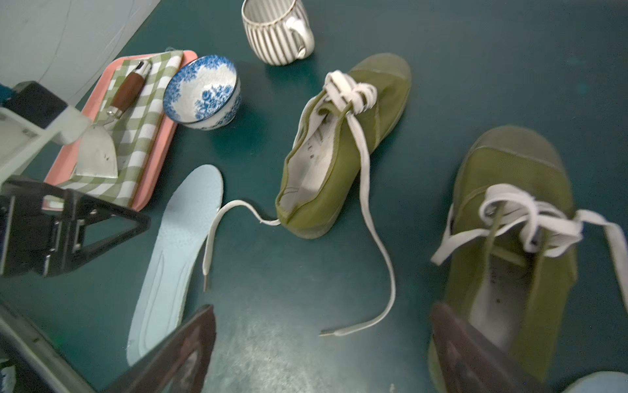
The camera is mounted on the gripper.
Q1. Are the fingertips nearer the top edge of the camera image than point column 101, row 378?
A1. Yes.

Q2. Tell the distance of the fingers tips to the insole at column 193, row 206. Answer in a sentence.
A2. Distance from the claw tips to the insole at column 193, row 206 is estimated at 0.296 m.

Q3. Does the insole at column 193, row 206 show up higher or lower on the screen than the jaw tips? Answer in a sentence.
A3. In the shot, the insole at column 193, row 206 appears higher than the jaw tips.

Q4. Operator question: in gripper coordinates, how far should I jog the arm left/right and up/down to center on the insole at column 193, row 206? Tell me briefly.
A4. Shift 0.186 m to the left and 0.073 m down.

